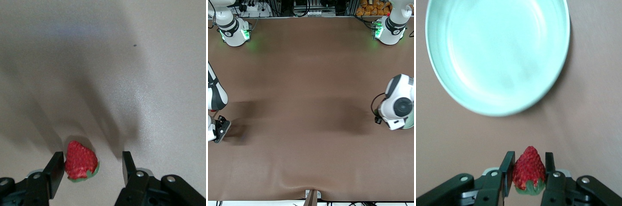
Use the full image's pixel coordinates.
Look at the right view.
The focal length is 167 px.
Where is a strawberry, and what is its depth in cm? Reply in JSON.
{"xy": [529, 171], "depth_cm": 13.1}
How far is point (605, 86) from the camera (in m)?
0.198
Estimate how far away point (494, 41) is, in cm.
22.6
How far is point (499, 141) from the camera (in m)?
0.251
